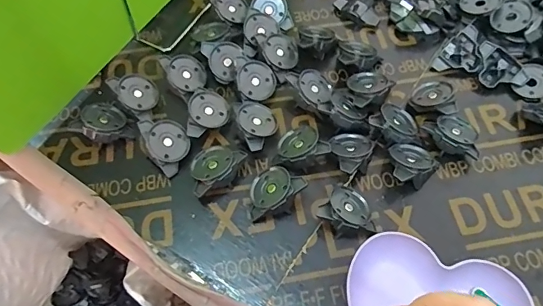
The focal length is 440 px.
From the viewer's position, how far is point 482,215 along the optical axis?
1.375 ft

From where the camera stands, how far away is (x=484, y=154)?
45.0 cm

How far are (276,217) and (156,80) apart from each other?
21.0 cm

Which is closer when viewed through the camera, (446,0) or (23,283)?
(446,0)

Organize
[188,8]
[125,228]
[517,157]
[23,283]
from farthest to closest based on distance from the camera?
[23,283]
[188,8]
[517,157]
[125,228]

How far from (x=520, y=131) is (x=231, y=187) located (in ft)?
1.009

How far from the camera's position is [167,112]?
48.3 centimetres

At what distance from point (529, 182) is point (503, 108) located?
0.286 feet

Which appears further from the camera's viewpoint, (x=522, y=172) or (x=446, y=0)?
(x=446, y=0)

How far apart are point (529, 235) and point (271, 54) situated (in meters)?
0.311

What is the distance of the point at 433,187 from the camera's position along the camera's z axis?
1.427ft

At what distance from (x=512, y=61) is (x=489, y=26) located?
5.2 centimetres

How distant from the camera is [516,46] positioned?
500 mm

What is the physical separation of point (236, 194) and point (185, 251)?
0.235 ft

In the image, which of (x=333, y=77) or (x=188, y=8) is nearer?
(x=333, y=77)

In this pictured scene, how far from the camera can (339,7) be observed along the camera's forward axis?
0.541m

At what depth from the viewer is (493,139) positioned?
0.460 metres

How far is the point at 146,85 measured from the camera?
1.571ft

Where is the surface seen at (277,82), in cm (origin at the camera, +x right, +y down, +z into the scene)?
(0.7, -7.7, 48.5)

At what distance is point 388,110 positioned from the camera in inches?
17.78

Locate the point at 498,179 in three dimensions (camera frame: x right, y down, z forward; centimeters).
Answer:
(22.4, 2.6, 43.7)

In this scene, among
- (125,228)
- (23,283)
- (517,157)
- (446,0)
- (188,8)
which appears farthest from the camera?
(23,283)

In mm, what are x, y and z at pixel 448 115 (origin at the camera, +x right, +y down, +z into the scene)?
(180, -38, 450)
